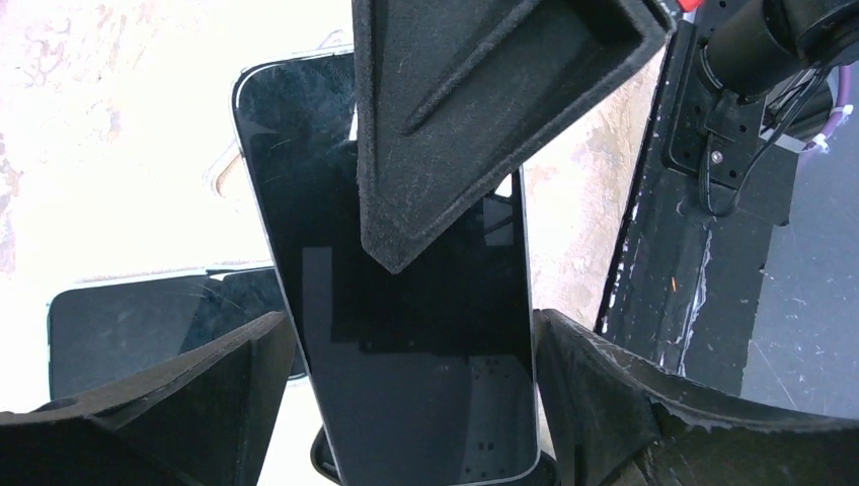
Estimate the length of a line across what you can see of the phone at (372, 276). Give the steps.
Real size ≈ 6.9 cm
Edge pixels: (287, 301), (523, 233)
Apparent size = √((523 - 287)² + (301 - 233)²) = 246 px
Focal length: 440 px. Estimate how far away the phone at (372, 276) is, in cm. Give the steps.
Depth = focal length · real size / apparent size = 440 · 6.9 / 246 = 12.3 cm
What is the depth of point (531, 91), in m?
0.10
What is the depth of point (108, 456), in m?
0.06
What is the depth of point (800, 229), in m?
0.34
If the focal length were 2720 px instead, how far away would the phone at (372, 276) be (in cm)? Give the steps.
Depth = focal length · real size / apparent size = 2720 · 6.9 / 246 = 76.3 cm
